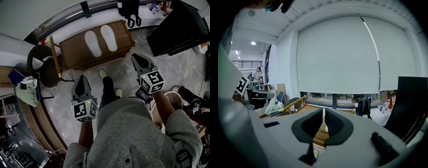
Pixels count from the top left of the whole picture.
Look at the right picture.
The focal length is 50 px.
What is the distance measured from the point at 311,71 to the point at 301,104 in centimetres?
71.2

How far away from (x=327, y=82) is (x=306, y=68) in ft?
1.860

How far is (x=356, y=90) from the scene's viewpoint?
752 mm

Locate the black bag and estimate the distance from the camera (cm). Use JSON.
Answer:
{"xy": [363, 106], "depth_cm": 62.1}

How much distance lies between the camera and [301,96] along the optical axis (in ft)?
4.279

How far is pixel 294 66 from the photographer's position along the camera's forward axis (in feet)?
3.636

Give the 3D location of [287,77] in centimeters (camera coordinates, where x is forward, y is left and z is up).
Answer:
(106.4, 91.1, 16.1)

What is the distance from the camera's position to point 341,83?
835mm

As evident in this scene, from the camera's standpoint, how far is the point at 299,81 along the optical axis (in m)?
1.186

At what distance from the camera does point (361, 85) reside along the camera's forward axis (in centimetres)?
71.4

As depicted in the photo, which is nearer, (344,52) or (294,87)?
(344,52)

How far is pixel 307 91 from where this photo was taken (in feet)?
3.688

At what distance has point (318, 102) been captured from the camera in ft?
4.068

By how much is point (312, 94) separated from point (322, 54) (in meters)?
1.308

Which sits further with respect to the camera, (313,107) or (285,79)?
(285,79)

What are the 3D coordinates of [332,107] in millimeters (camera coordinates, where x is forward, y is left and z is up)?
(1041, -187, -542)

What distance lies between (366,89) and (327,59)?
2.852 ft

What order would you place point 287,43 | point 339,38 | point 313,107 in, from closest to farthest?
point 313,107 < point 339,38 < point 287,43
